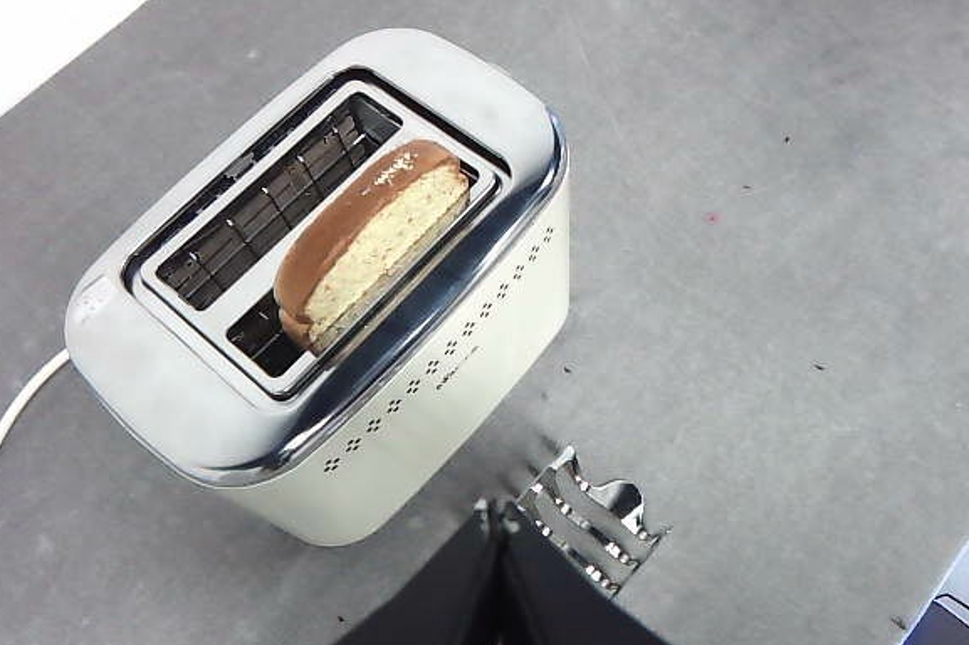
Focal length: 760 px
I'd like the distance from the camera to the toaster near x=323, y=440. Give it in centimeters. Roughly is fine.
Depth: 34 centimeters.

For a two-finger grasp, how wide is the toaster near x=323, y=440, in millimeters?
About 249 millimeters across.

